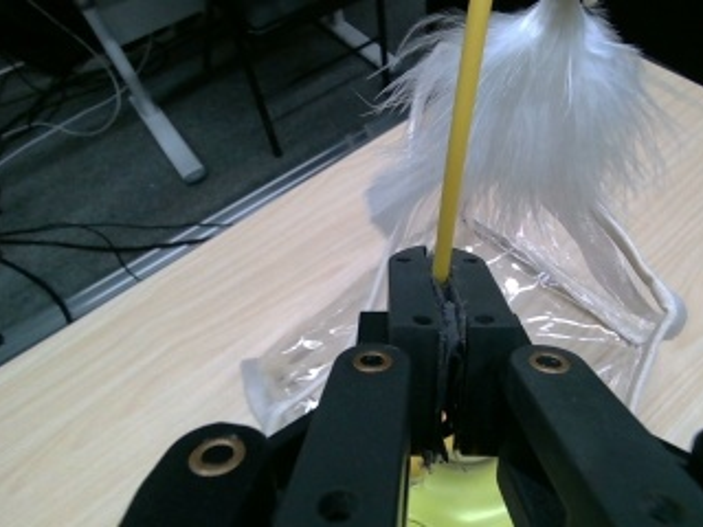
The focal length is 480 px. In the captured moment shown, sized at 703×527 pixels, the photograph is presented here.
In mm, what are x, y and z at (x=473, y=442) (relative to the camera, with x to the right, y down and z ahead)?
(22, 32, 83)

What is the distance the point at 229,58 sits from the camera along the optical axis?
179.9cm

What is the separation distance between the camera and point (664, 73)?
1.768ft

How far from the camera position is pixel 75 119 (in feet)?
5.62

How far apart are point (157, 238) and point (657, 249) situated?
1.25 m

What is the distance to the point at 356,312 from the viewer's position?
414 mm

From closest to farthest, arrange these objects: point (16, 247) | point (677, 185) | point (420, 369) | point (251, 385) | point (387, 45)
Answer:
1. point (420, 369)
2. point (251, 385)
3. point (677, 185)
4. point (16, 247)
5. point (387, 45)

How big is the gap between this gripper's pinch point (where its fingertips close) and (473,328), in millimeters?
32

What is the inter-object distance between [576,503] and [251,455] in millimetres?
38

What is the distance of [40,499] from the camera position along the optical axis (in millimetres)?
372

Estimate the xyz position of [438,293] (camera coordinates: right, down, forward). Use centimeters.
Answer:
(1.8, 0.6, 9.8)

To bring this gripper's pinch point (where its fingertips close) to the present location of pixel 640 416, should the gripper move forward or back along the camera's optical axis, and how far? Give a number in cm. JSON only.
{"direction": "forward", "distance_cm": 22.4}

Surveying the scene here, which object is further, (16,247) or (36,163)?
(36,163)

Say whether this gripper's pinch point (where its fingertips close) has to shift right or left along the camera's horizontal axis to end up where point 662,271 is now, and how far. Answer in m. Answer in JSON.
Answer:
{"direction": "right", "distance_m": 0.254}

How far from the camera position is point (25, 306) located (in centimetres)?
128.9

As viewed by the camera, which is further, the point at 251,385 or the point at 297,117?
the point at 297,117

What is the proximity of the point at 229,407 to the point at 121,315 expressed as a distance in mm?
147

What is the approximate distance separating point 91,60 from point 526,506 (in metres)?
2.06

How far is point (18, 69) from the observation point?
5.996ft

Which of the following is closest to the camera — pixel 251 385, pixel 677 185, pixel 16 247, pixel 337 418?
pixel 337 418

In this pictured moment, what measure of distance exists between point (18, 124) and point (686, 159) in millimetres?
2012

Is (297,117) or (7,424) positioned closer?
(7,424)

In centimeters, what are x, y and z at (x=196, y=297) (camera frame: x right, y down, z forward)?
(-14.2, 3.2, 45.4)

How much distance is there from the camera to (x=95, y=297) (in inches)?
49.81

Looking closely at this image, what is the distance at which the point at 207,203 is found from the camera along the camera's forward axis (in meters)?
1.40

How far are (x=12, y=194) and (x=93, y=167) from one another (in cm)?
25.0

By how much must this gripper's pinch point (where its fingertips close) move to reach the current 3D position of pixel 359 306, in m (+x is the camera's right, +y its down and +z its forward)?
(-0.012, 0.031, 0.305)
